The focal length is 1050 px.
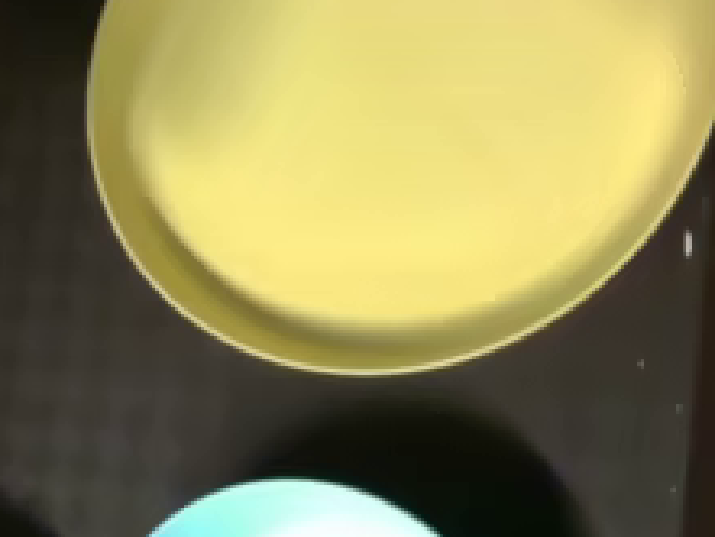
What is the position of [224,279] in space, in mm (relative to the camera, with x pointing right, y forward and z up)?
(-43, 337, -4)

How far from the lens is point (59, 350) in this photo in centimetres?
34.9

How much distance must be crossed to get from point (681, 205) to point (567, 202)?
29 mm

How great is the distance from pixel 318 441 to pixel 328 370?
26mm

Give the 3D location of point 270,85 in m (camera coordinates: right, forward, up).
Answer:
(-0.029, 0.346, 0.058)

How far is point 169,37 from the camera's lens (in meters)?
0.354

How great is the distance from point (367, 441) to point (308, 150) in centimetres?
9.3

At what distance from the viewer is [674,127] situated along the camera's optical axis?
303mm

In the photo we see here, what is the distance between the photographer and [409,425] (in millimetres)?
318

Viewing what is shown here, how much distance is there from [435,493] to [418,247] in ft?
0.238

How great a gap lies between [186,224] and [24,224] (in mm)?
64

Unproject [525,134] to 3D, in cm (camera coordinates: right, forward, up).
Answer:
(4.6, 32.3, 3.8)

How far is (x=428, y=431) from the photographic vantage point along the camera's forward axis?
0.316 meters

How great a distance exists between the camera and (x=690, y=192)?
313 mm

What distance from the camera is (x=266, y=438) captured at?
327mm

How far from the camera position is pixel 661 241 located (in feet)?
1.024

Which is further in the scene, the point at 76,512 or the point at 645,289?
the point at 76,512

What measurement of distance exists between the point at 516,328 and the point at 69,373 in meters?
0.147

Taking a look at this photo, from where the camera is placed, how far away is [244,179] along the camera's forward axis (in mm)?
342

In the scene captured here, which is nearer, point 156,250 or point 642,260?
point 642,260
